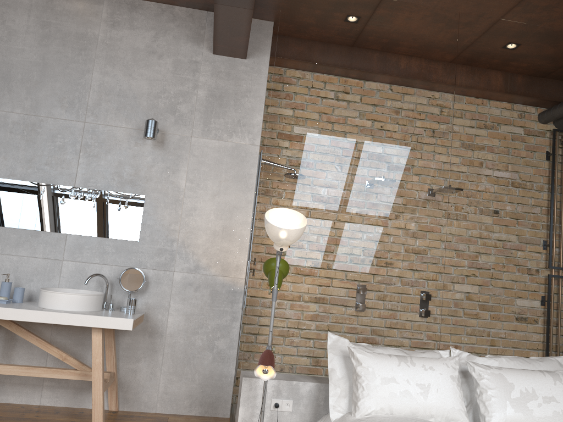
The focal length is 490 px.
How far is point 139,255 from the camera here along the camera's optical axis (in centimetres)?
393

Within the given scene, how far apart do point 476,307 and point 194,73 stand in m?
2.94

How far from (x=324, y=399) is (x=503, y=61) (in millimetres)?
2910

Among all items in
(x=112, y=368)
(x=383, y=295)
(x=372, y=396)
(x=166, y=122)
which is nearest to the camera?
(x=372, y=396)

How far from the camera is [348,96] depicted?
365 cm

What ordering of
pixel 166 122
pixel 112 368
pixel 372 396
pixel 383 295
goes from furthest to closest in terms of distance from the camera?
1. pixel 166 122
2. pixel 112 368
3. pixel 383 295
4. pixel 372 396

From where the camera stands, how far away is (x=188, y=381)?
152 inches

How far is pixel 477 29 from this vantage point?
3857mm

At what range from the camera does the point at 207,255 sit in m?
4.00

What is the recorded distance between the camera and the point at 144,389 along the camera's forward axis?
150 inches

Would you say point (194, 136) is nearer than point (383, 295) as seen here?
No

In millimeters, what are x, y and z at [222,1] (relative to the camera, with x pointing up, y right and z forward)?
(1510, -422, 3510)

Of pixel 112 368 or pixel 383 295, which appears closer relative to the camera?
pixel 383 295

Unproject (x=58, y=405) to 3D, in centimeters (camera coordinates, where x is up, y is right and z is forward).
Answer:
(-149, -170, 372)

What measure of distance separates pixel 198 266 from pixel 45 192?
134 cm

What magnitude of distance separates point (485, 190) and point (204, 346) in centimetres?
251

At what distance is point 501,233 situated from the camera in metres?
3.69

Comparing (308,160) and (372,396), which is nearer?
(372,396)

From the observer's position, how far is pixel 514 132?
3800mm

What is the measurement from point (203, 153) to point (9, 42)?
180 centimetres

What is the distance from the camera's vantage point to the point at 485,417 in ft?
9.47

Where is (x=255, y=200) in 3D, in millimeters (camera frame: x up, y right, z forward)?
(89, -230, 4286)

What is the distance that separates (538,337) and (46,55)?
4460mm
